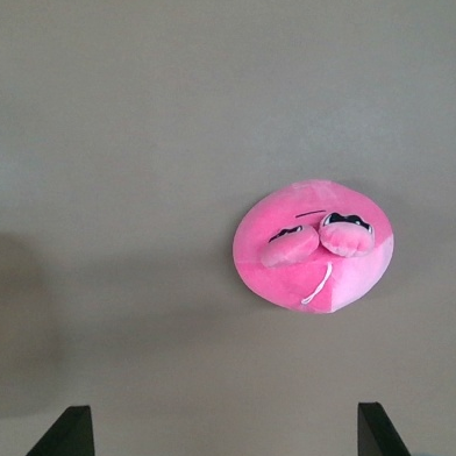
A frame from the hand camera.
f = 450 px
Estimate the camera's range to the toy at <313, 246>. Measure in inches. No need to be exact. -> From the lens, the toy at <313, 246> is about 17 in away.
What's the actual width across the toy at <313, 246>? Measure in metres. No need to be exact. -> To fit around the toy at <313, 246>, the fingers should spread 0.17 m.
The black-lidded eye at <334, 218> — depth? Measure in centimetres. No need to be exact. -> The black-lidded eye at <334, 218> is at a depth of 45 cm.
